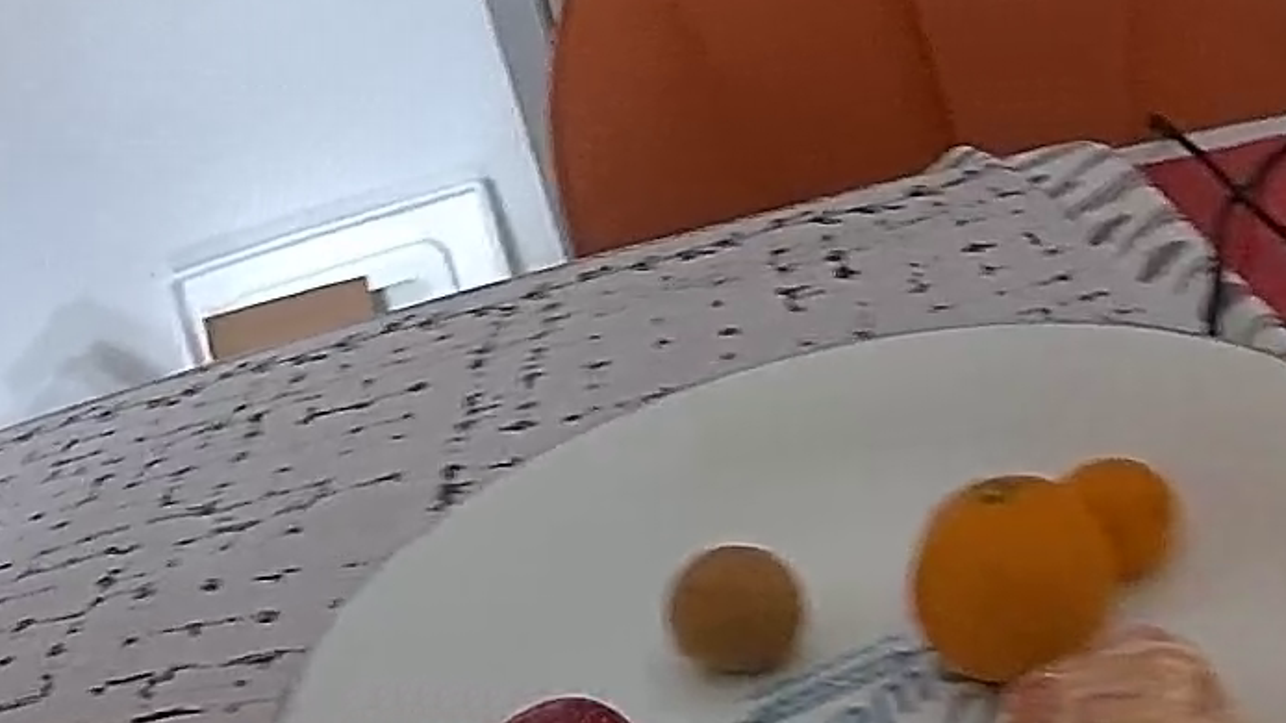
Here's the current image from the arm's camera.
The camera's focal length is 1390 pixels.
[request] If the small brownish fruit @ 731,608 were moved to the other side of the orange @ 1020,566, which way would it travel in the picture, right or left?
1. right
2. left
[reply] 1
[request] If the photo were rotated 90 degrees clockwise, would the small brownish fruit @ 731,608 appear above or below the orange @ 1020,566?
1. below
2. above
[reply] 2
